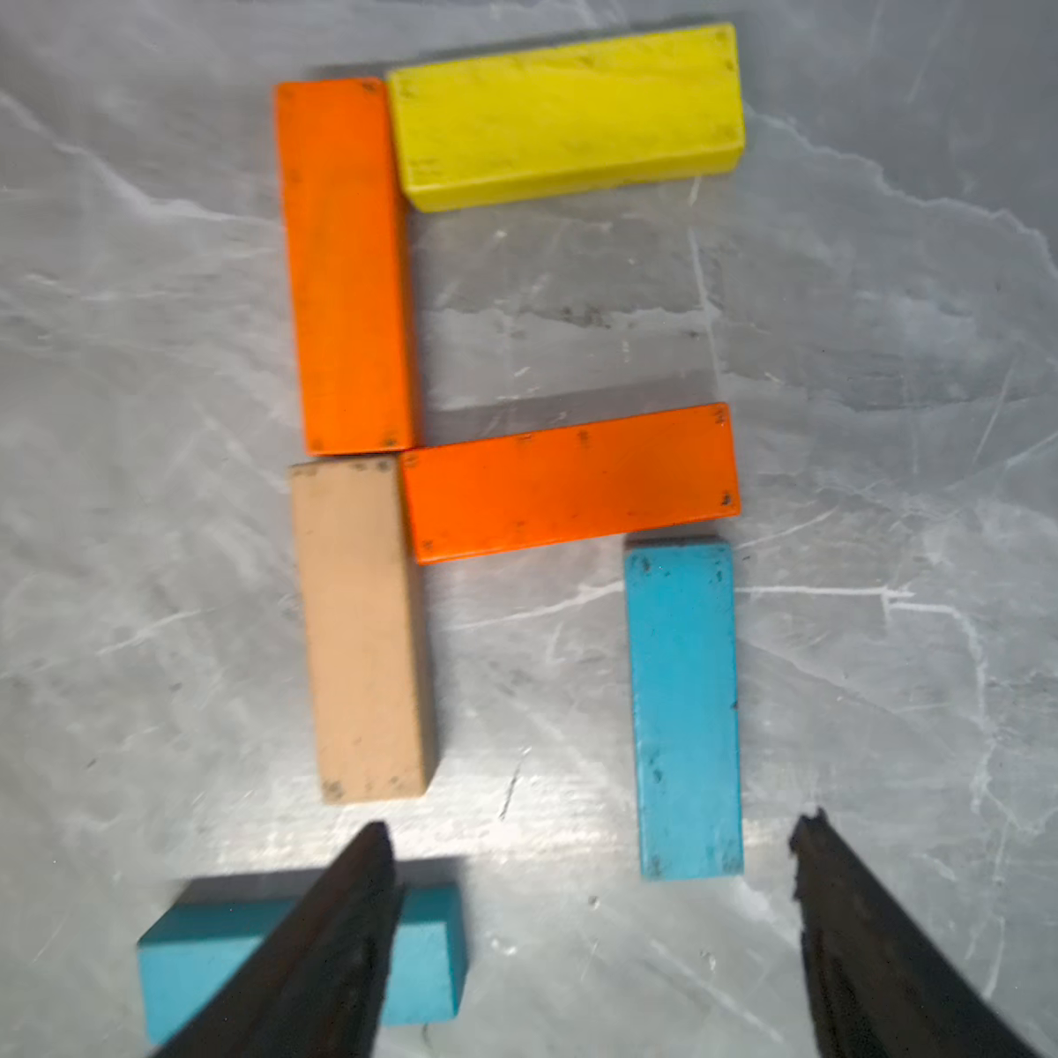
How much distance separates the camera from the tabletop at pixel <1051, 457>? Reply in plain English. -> In this image, the depth of the tabletop at pixel <1051, 457> is roughly 0.177 m.
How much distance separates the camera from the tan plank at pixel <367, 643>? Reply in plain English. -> In this image, the depth of the tan plank at pixel <367, 643> is roughly 0.165 m.
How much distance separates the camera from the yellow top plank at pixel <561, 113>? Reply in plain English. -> In this image, the depth of the yellow top plank at pixel <561, 113> is roughly 0.154 m.
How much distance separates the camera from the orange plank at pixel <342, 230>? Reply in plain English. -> In this image, the depth of the orange plank at pixel <342, 230> is roughly 0.156 m.
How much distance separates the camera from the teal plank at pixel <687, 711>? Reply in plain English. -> In this image, the depth of the teal plank at pixel <687, 711> is roughly 0.168 m.
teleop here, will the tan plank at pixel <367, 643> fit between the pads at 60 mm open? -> Yep
